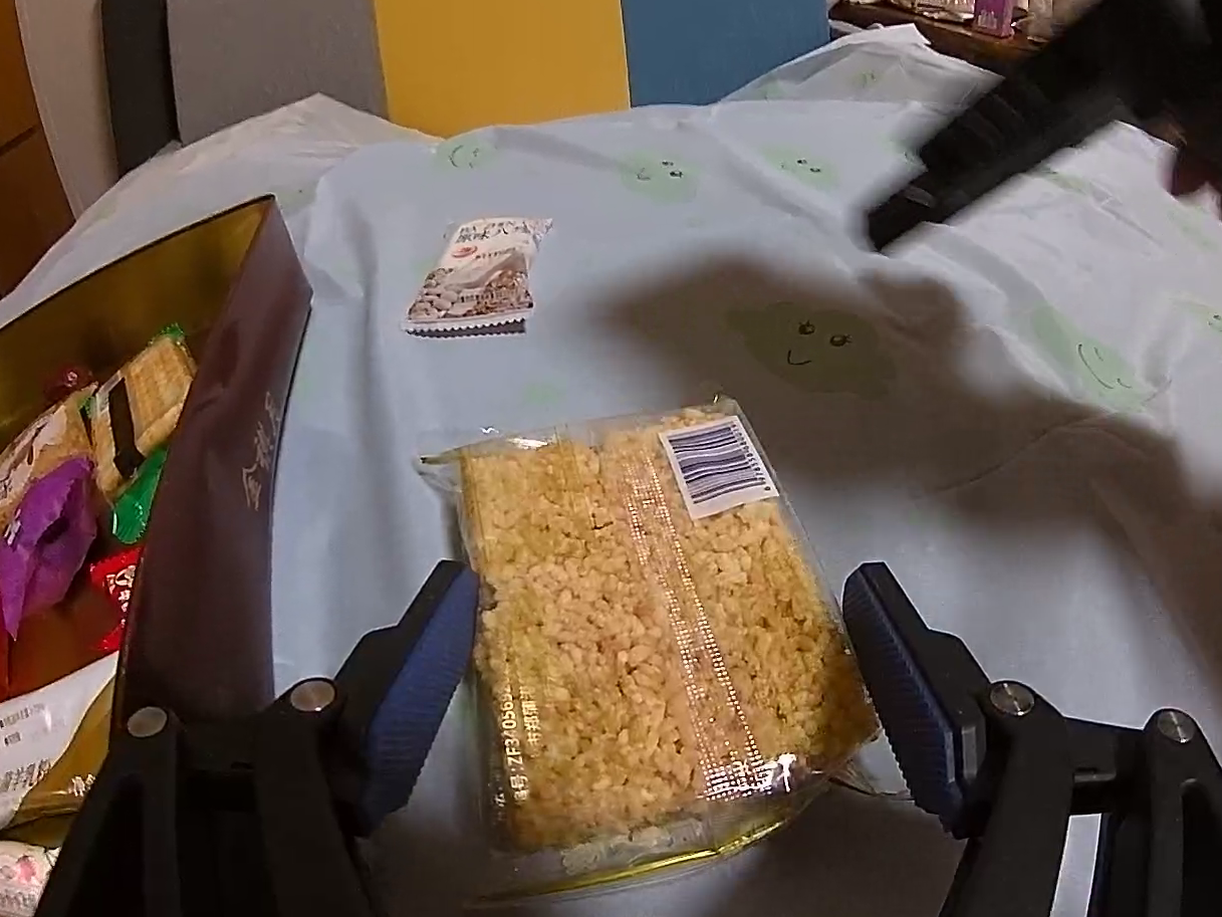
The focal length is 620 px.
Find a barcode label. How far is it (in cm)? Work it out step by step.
Pixel: (716, 460)
Endpoints: (675, 477), (760, 453)
Apparent span = sqrt((760 - 675)**2 + (477 - 453)**2) = 88 px
True span ~ 2.0 cm
Depth = focal length * true span / apparent span = 620 * 2.0 / 88 = 14.1 cm
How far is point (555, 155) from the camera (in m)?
0.359
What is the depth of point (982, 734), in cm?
6.6
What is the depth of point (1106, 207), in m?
0.334
